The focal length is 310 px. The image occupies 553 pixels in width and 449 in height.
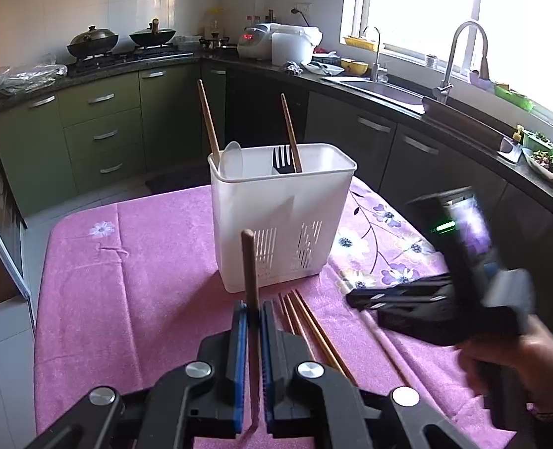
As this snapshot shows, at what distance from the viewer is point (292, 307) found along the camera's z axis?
0.349 meters

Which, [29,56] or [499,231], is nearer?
[499,231]

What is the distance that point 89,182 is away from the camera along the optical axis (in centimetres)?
158.0

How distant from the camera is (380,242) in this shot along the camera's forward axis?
1.533 feet

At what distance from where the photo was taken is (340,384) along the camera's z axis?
72mm

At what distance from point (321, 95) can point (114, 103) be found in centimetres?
112.9

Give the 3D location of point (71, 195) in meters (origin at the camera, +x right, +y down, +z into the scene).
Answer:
(-1.226, -0.190, 1.533)

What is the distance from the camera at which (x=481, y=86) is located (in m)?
1.036

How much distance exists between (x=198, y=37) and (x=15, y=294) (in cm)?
199.1

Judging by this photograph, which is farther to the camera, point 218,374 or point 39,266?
point 39,266

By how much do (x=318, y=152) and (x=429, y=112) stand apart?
76.5 centimetres

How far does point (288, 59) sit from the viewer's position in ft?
4.303

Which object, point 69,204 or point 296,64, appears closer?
point 296,64

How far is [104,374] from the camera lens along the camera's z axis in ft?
0.811

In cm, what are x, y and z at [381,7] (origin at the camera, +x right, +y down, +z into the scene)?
(62.0, -123.0, 133.1)

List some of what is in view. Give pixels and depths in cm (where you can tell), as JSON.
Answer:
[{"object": "black fork", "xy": [283, 160], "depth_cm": 33.0}, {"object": "purple flowered tablecloth", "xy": [136, 278], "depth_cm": 35.5}, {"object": "dark chopstick", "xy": [250, 274]}, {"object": "white utensil holder", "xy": [284, 219], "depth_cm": 30.7}]

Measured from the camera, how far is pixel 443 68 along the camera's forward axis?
1207mm

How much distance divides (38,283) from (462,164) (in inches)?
70.03
